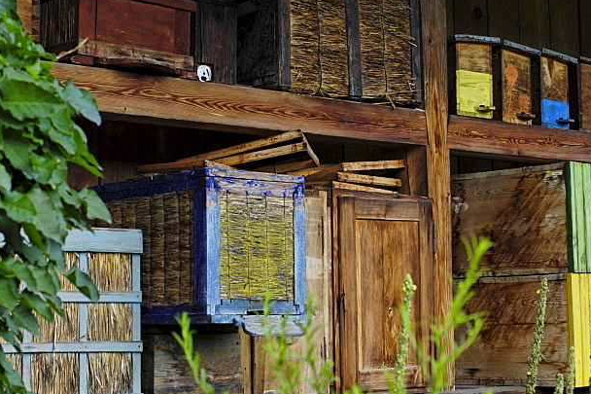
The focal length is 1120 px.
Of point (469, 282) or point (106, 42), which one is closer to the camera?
point (469, 282)

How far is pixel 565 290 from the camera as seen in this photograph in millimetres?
5254

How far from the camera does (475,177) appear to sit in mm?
5734

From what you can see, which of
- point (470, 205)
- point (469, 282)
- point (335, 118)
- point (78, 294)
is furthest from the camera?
point (470, 205)

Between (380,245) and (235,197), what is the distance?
958 millimetres

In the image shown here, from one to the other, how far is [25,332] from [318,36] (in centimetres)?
179

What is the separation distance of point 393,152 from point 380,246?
1.92 feet

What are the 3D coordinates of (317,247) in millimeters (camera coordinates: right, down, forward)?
(91, 211, 4646)

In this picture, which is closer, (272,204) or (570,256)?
(272,204)

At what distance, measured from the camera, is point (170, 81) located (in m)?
4.32

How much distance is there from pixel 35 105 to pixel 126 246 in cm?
177

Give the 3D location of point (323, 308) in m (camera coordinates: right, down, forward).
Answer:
(0.11, 0.46, 4.61)

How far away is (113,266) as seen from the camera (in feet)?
13.3

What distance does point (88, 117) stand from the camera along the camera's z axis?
8.41ft

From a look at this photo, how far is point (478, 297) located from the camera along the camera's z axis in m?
5.61

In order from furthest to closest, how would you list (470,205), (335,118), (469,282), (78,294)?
1. (470,205)
2. (335,118)
3. (78,294)
4. (469,282)

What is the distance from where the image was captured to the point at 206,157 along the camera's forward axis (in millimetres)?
4737

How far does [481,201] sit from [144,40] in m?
2.21

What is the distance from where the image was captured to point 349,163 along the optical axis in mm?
4874

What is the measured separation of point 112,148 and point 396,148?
131 cm

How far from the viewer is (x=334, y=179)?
479 centimetres

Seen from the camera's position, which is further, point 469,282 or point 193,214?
point 193,214

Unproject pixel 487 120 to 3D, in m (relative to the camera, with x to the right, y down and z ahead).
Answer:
(0.93, -0.37, 5.38)
